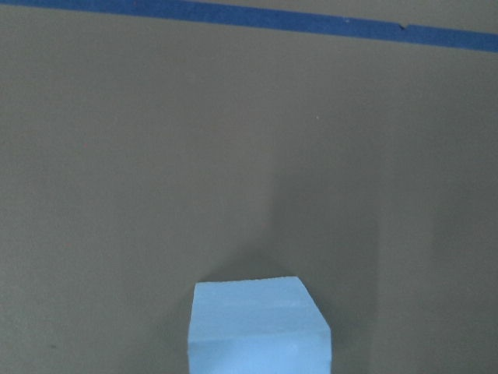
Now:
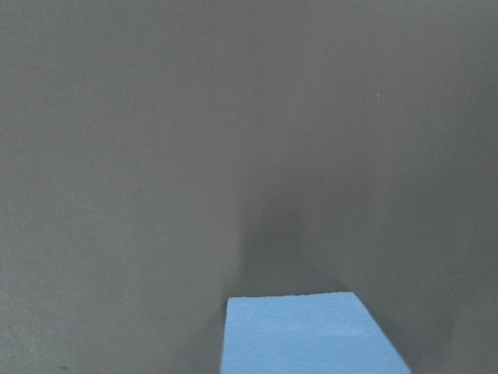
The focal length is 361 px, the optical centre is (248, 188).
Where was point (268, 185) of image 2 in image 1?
[229, 189]
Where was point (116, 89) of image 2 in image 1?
[103, 108]
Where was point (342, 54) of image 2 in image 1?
[288, 86]
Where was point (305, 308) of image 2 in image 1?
[258, 289]
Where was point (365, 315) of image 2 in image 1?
[305, 292]
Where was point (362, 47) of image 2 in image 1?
[304, 80]
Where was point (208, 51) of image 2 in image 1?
[180, 79]
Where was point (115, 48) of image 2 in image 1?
[103, 75]
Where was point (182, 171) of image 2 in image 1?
[158, 177]
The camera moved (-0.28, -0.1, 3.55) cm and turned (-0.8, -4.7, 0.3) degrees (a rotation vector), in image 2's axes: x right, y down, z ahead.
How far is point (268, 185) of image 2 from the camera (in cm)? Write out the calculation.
Match in image 1: (229, 189)
Lens distortion: small
Without the rotation = (229, 189) rotated by (0.8, 4.7, -0.3) degrees = (259, 184)
Disparity in x = 259 - 268 = -9 px, too small to triangulate
Depth: about 15.6 cm
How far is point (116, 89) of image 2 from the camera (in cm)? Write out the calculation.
Match in image 1: (103, 108)
Lens distortion: small
Without the rotation = (103, 108) rotated by (0.8, 4.7, -0.3) degrees = (136, 106)
Disparity in x = 136 - 116 = 20 px
Pixels from centre = 136 - 248 = -112 px
Depth = (focal length * move right - pixels from centre * move ahead) / disparity = (361 * (-0.28) - (-112) * 3.55) / 20 = (-101.08 - (-397.6)) / 20 = 296.52 / 20 = 14.8 cm
